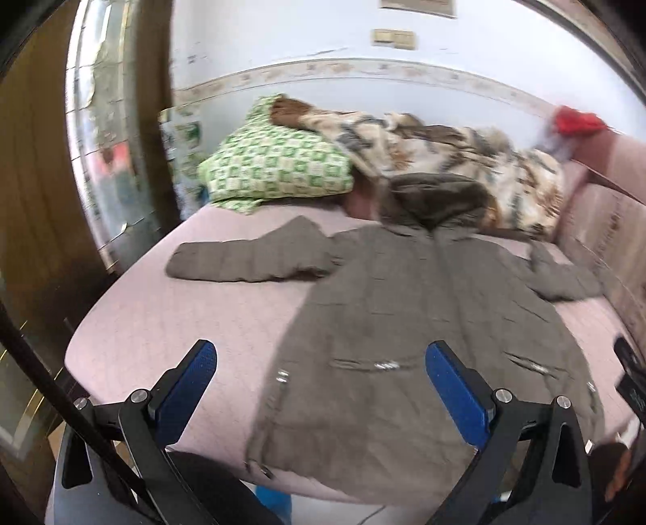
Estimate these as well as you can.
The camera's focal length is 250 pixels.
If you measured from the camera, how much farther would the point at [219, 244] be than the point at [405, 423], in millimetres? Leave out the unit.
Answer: 355
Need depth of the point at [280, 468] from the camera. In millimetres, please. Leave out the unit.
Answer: 191
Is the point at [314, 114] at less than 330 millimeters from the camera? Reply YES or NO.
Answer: NO
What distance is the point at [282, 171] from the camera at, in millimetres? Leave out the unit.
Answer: 702
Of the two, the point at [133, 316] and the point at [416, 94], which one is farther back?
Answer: point at [416, 94]
